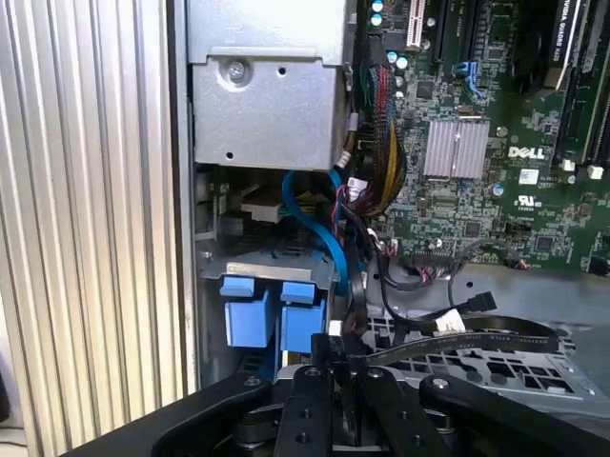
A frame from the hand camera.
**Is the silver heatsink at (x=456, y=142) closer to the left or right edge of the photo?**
right

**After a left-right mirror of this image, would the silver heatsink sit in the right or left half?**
left

